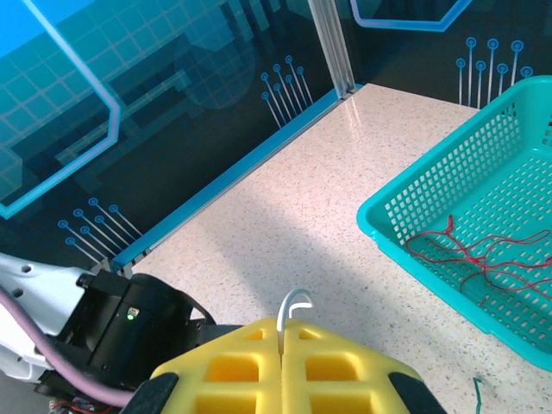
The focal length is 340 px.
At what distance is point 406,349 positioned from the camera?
0.402 m

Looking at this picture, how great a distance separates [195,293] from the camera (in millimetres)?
590

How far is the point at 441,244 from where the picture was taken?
18.40 inches

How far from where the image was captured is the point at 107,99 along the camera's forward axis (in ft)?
2.062

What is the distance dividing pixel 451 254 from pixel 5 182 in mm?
744

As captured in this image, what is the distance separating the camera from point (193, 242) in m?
0.681

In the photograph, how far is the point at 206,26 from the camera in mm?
665

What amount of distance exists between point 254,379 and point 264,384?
1.2 centimetres

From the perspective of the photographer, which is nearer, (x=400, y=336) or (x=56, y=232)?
(x=400, y=336)

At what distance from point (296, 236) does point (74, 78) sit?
47.9cm

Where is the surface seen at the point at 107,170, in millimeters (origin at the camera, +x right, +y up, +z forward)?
(-346, 82, 683)

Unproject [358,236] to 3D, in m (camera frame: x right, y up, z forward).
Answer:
(0.129, -0.042, 0.538)

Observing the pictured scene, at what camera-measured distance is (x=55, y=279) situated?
23.7cm

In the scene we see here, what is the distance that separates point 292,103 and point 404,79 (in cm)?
26.8

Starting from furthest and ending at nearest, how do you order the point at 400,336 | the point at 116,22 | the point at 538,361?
the point at 116,22 → the point at 400,336 → the point at 538,361

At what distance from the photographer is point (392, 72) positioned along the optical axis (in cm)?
74.3

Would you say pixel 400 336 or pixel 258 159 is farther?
pixel 258 159
